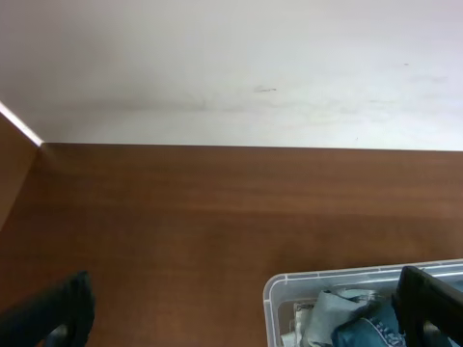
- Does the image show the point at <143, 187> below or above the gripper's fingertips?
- The point at <143, 187> appears above the gripper's fingertips in the image.
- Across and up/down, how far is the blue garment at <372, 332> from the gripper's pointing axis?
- You'd move 15.8 centimetres to the right and 28.1 centimetres down.
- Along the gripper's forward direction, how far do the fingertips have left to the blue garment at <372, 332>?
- 19.5 centimetres from the fingertips.
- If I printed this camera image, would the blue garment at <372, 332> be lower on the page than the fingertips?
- Yes.
